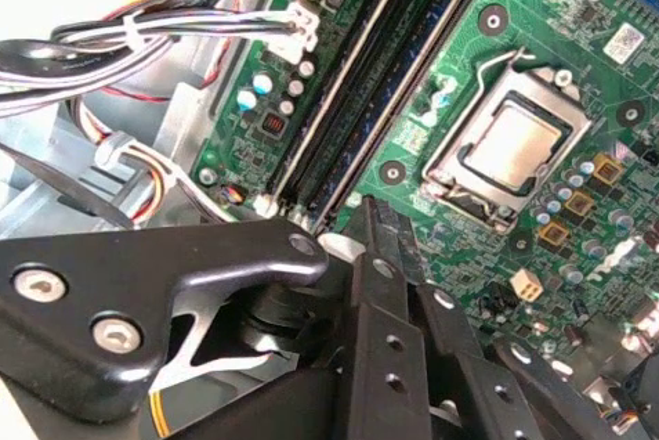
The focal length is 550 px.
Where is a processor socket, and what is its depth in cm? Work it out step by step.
Position in the image: (522, 125)
Edge pixels: (468, 215), (551, 69)
Apparent size = √((551 − 468)² + (215 − 69)²) = 168 px
True size ≈ 7.2 cm
Distance = focal length × true size ÷ apparent size = 550 × 7.2 ÷ 168 = 23.6 cm
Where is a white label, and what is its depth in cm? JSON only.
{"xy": [626, 39], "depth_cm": 22.0}
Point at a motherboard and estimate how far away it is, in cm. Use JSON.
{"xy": [565, 112], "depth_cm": 23.2}
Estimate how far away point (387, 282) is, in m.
0.118
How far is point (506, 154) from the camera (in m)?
0.241
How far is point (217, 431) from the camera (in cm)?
7.1
